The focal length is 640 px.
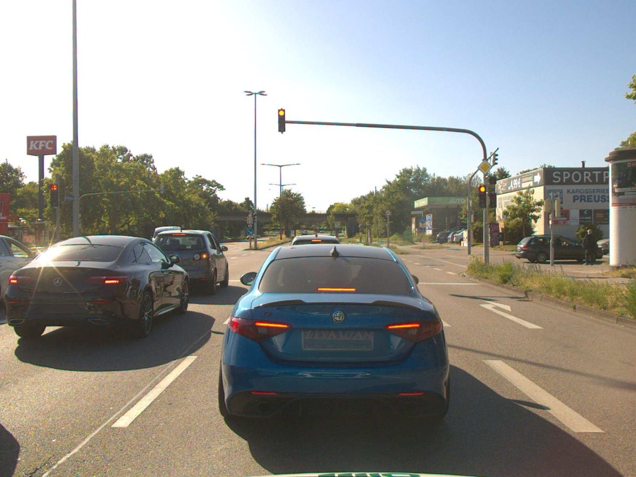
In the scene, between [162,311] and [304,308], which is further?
[162,311]

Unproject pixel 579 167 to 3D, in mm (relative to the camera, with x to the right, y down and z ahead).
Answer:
(22608, -5884, 54889)

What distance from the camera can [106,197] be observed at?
2858 inches

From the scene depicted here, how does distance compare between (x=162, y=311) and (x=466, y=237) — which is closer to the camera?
(x=162, y=311)

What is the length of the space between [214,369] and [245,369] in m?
3.01

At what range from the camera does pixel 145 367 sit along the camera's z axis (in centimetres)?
744

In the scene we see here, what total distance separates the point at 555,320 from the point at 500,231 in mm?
45277

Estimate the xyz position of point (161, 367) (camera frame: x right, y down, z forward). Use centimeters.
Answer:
(-177, 140, 737)

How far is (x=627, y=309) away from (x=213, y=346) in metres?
7.69

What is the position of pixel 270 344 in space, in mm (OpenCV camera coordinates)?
(-337, 718, 4593)

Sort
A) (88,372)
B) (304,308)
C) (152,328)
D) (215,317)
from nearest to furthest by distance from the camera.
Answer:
(304,308) → (88,372) → (152,328) → (215,317)

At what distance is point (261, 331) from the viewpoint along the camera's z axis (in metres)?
4.70

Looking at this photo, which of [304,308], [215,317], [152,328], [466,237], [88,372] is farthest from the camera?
[466,237]

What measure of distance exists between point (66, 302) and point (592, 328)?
332 inches

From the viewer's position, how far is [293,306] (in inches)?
181

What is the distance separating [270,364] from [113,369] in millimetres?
3349

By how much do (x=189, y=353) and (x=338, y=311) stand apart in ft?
14.2

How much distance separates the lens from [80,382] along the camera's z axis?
6712 mm

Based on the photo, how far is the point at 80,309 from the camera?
27.5ft

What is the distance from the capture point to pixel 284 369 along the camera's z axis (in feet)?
14.9

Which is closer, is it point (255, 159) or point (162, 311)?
point (162, 311)

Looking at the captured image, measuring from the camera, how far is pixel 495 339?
9682 mm

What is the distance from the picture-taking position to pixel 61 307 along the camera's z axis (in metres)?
8.54
